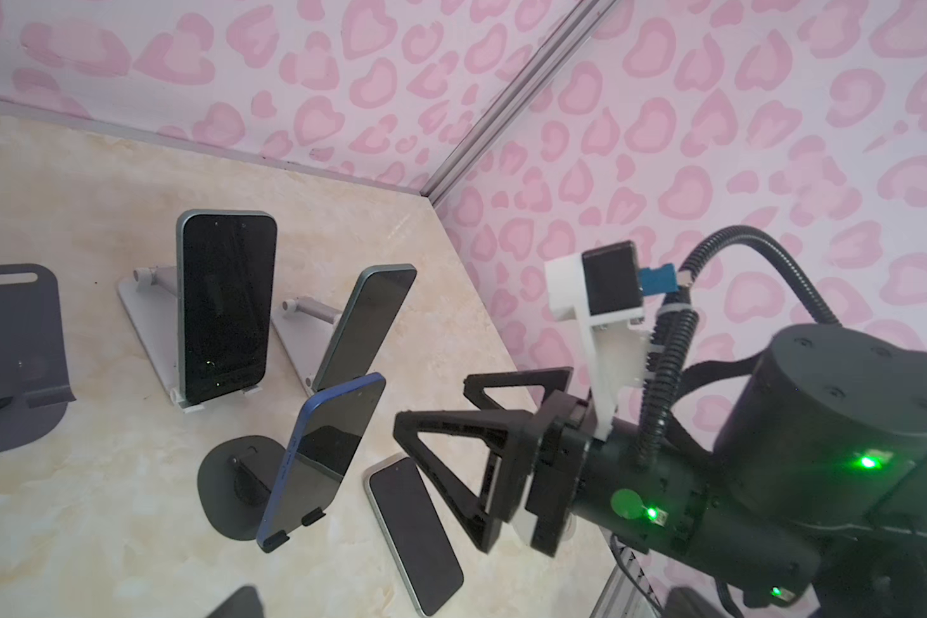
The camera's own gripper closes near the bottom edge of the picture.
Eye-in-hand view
How far do the arm's fingertips sit from the phone stand seen at x=149, y=287?
around 407 millimeters
Please estimate how far the blue-edged phone seen at x=335, y=414 lies ahead of the gripper tips along its pointing axis.
around 173 millimeters
How much lateral travel brings the tool tip in line with the blue-edged phone seen at x=335, y=414?
left 83 millimeters
